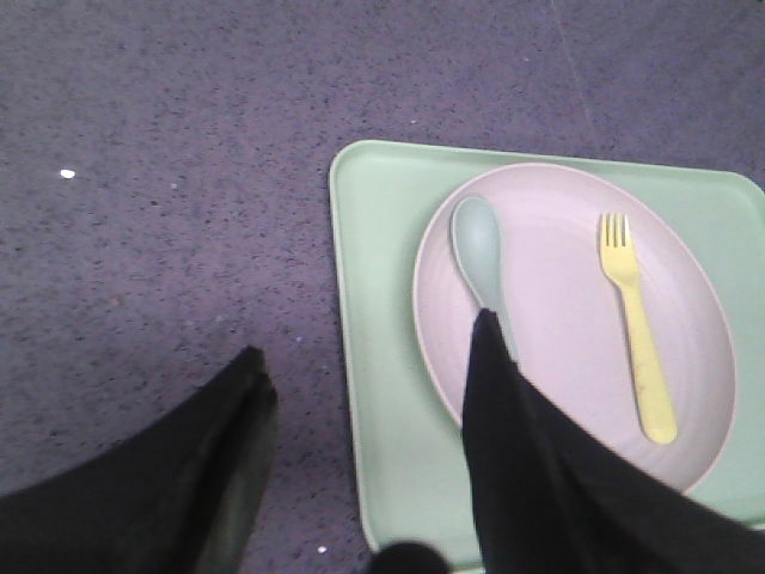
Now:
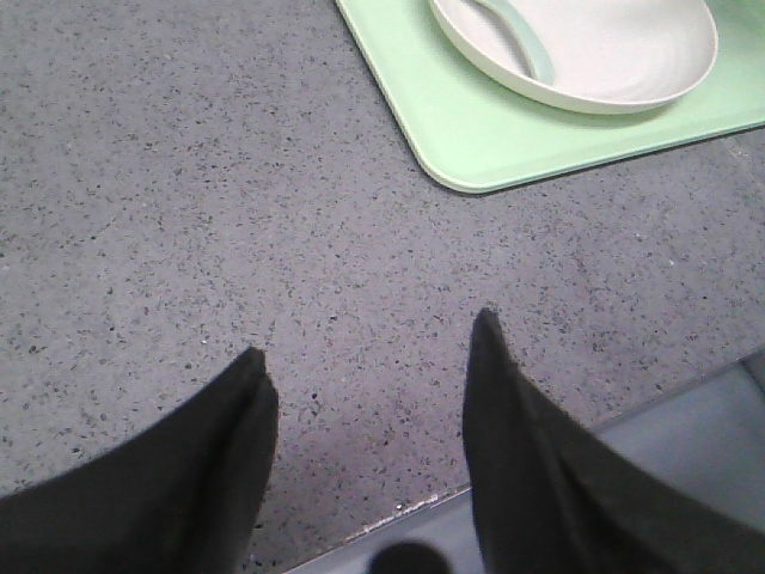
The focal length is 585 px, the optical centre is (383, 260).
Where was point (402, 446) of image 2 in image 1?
out of view
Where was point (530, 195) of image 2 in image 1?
out of view
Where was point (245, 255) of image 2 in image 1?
out of view
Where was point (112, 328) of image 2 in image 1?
out of view
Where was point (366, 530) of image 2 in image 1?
out of view
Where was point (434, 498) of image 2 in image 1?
out of view
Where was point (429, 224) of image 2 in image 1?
out of view
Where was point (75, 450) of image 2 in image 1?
out of view
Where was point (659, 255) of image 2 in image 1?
out of view
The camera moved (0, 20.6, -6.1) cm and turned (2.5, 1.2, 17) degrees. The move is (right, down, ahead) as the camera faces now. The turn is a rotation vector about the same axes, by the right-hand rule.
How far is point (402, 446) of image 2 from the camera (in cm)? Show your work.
Match in image 1: out of view, so can't triangulate
Depth: about 27.3 cm
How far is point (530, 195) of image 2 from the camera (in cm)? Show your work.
Match in image 1: out of view, so can't triangulate
Depth: about 36.5 cm
